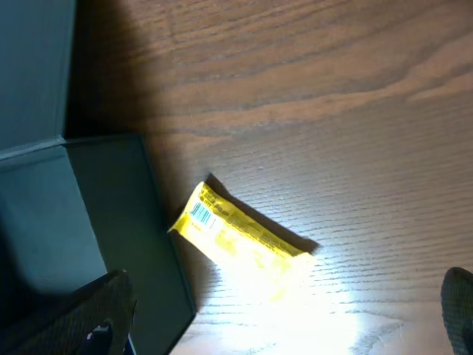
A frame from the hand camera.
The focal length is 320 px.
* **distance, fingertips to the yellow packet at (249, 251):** 17.2 centimeters
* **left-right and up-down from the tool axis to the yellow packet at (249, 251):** 2.8 centimeters to the left and 9.4 centimeters down
